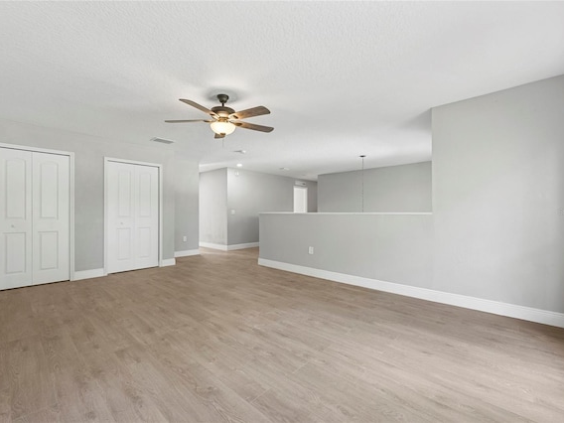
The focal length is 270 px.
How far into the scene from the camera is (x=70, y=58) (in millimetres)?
2313

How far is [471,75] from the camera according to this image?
2.72m

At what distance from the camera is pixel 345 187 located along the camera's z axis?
9146mm

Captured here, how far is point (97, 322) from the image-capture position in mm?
2753

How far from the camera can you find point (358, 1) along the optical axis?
1.76m

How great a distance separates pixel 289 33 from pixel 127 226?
4.65 metres

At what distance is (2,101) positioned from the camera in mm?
3200

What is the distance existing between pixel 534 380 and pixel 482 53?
2.57 meters

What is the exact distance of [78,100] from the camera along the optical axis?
3.19 m

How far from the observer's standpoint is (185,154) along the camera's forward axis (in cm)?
632

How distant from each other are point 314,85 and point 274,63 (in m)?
0.63

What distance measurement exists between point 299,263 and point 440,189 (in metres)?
2.74

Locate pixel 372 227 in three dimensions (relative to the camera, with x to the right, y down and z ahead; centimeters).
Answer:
(140, 25, 416)

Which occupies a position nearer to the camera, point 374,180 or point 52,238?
point 52,238

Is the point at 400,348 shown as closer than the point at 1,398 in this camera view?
No

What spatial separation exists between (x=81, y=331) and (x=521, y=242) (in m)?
4.60

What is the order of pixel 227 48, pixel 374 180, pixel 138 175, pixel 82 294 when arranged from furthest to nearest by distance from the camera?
pixel 374 180 > pixel 138 175 > pixel 82 294 > pixel 227 48

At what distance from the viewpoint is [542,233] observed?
282 centimetres

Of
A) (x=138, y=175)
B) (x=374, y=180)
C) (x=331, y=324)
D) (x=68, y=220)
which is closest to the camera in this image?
(x=331, y=324)

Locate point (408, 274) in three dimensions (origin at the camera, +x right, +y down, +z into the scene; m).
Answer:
(1.74, 0.87, 3.72)

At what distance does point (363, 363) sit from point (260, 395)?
0.84 m

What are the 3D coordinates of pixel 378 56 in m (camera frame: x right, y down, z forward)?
(0.85, -1.37, 2.37)

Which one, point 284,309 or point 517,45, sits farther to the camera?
point 284,309
